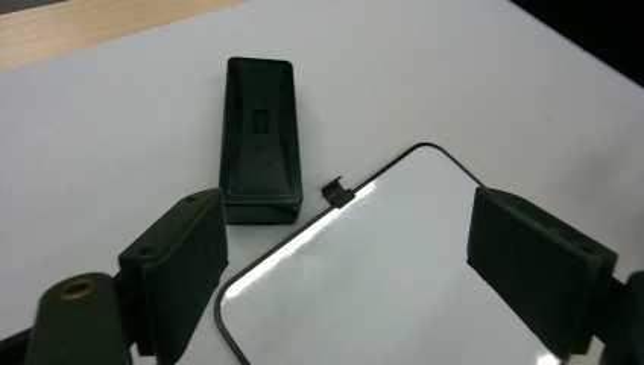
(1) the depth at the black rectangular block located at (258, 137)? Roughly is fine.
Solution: 21 cm or so.
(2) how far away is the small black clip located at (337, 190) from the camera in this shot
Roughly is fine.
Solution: 23 cm, roughly.
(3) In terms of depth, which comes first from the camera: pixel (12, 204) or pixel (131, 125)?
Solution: Pixel (12, 204) is closest.
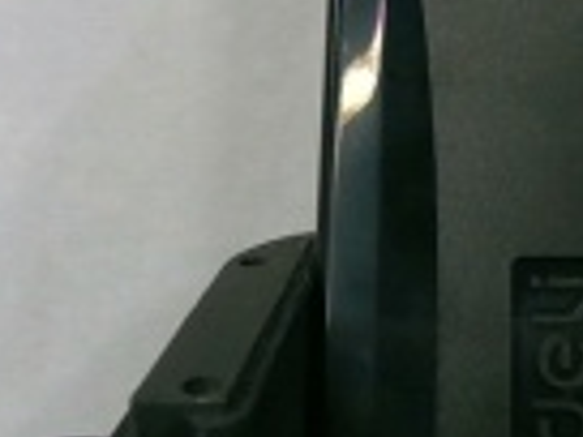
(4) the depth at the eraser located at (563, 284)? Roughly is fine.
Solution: 8 cm or so.
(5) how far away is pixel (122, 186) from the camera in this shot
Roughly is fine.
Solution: 13 cm, roughly.
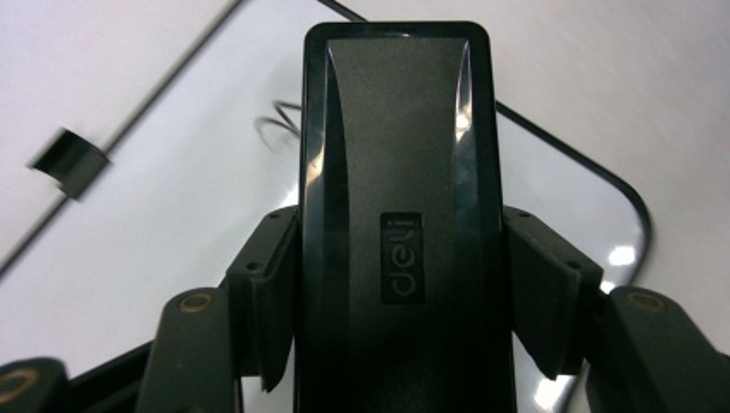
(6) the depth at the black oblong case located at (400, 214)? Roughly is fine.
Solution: 8 cm or so.
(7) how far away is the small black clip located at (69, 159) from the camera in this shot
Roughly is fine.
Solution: 12 cm, roughly.
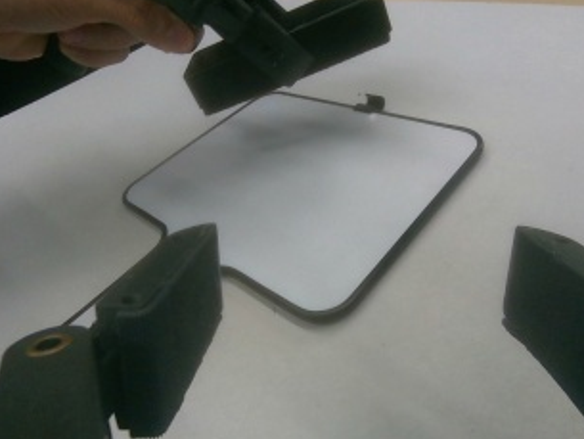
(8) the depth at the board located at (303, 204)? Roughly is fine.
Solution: 25 cm or so.
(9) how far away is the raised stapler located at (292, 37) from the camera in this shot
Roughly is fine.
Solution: 24 cm, roughly.
